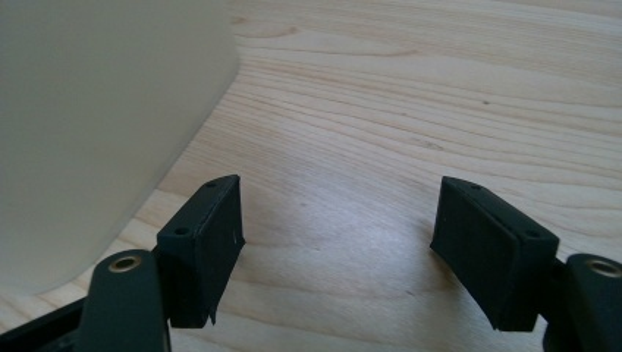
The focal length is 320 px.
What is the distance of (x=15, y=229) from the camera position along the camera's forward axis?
0.09m

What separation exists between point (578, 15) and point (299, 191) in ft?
0.56

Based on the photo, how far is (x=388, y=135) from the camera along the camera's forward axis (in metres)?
0.13

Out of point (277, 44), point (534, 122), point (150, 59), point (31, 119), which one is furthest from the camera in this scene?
point (277, 44)

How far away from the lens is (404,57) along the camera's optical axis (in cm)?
15.5

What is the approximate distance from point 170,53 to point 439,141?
0.11 meters

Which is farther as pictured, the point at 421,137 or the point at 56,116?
the point at 421,137

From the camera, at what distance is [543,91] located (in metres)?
0.14

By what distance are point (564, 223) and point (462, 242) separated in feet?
0.18

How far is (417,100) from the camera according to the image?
0.458 feet

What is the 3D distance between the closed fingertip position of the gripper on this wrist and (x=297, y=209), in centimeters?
1.5

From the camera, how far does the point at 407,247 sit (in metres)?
0.11

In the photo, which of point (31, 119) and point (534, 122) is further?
point (534, 122)

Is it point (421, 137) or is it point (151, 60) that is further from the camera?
point (421, 137)

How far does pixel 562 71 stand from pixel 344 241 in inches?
5.04

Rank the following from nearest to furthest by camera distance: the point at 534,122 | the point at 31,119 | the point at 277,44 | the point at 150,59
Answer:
the point at 31,119, the point at 150,59, the point at 534,122, the point at 277,44

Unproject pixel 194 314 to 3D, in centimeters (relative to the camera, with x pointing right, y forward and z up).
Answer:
(-2.4, 6.7, -2.9)

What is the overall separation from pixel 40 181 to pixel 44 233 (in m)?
0.02

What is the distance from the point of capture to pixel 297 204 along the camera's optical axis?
0.385ft

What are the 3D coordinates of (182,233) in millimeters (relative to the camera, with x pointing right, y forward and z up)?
(-26, 65, -12)

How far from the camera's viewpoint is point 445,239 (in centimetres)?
8.8

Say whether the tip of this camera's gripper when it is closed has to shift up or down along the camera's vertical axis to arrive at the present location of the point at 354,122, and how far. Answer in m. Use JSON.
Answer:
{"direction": "up", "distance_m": 0.029}

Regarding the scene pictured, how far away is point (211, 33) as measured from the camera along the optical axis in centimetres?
13.2

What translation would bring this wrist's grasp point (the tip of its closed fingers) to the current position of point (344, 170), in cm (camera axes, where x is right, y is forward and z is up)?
(0.4, 1.1, 0.8)

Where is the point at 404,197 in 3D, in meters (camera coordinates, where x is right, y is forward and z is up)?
(0.034, 0.115, -0.008)

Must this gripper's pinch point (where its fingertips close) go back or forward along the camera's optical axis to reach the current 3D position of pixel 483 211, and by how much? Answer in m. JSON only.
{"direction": "back", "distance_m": 0.042}

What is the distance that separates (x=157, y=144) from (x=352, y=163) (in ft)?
0.24
